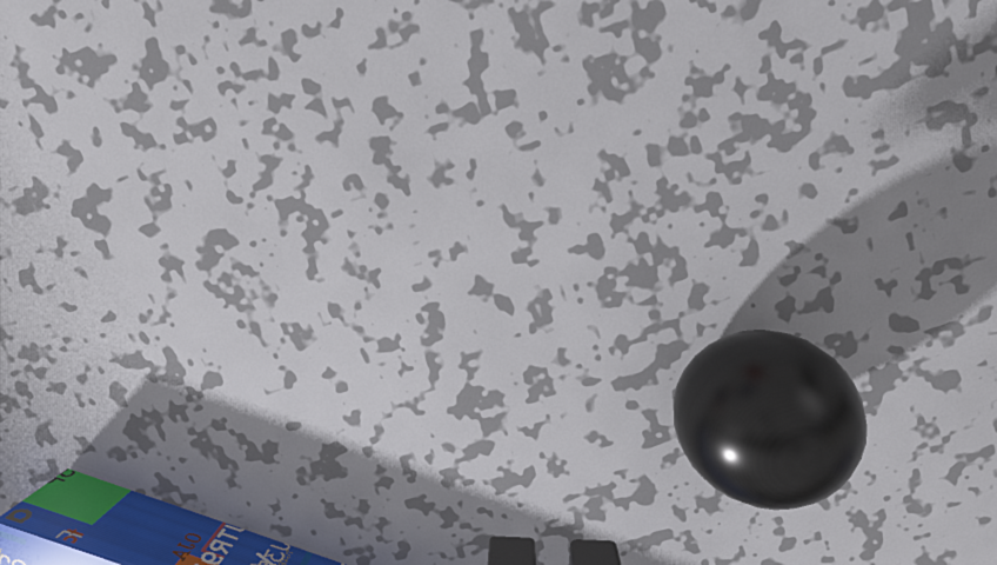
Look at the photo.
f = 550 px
Find the gripper displacement, left-right and up-down in the camera view, that aligns it with the point at [642, 35]. Roughly is fine.
Answer: 1 in right, 4 in up
Which one is closer to the fingertips here, the point at [588, 168] or the ball?
Answer: the ball
The gripper needs to line up with the point at [100, 32]; what side-to-side move does that take? Roughly is fine.
Answer: 5 in left
